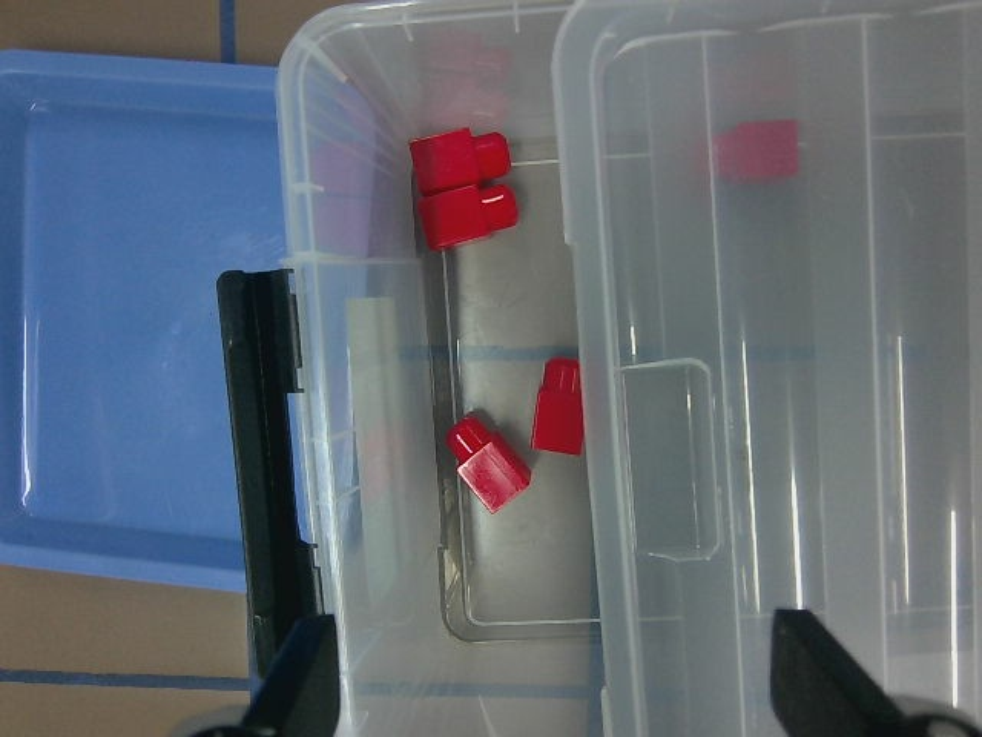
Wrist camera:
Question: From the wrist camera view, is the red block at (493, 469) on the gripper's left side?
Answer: yes

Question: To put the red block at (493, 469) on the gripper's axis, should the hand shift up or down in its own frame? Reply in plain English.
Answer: To aim directly at the red block at (493, 469), the end effector must shift, in its own frame, down.

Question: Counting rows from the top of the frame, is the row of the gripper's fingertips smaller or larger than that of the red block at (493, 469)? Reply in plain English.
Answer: The row number is larger for the gripper's fingertips.

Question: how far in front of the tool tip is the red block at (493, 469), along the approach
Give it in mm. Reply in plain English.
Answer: Depth-wise, along the approach, the red block at (493, 469) lies in front of the fingers by 275mm.

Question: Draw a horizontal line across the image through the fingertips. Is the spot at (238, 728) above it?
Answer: No.

